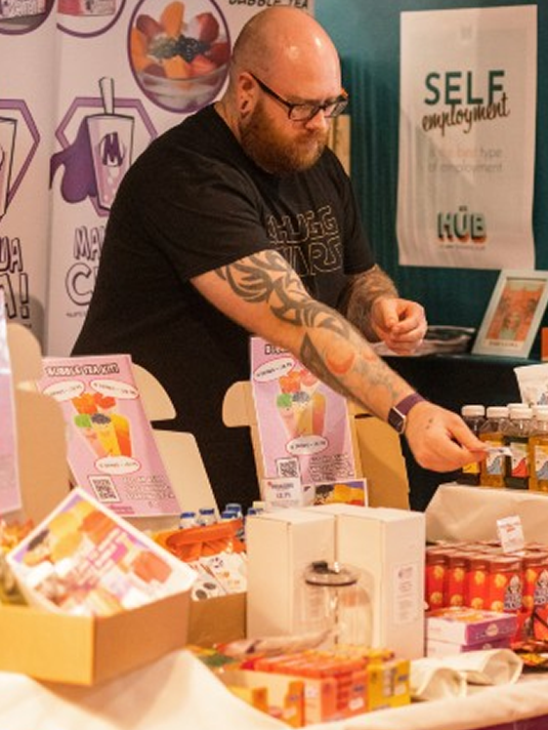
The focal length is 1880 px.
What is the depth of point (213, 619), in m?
3.080
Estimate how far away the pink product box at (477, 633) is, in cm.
309.0
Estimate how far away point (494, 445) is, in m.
3.852
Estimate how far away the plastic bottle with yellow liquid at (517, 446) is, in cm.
380.9
